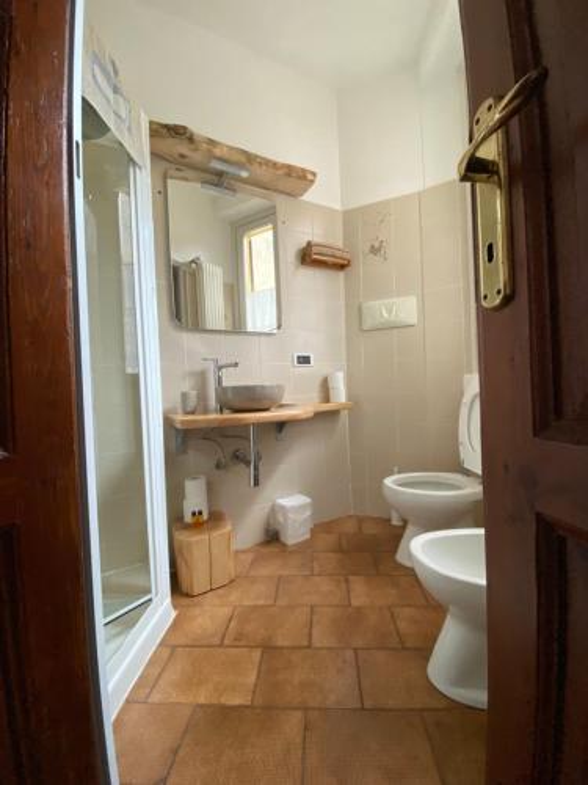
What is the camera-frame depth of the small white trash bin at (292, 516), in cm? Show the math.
Edge pixels: (293, 494), (293, 545)
Real span across the line of sight ≈ 28.8 cm
Span in pixels = 545 − 494 = 51 px
Focal length ≈ 340 px
Depth = focal length × real span ÷ span in pixels = 340 × 28.8 ÷ 51 = 192.0 cm
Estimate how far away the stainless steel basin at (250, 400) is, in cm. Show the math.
Edge pixels: (217, 399), (284, 396)
Real span across the line of sight ≈ 31.2 cm
Span in pixels = √((284 − 217)² + (399 − 396)²) = 67 px
Depth = focal length × real span ÷ span in pixels = 340 × 31.2 ÷ 67 = 158.3 cm
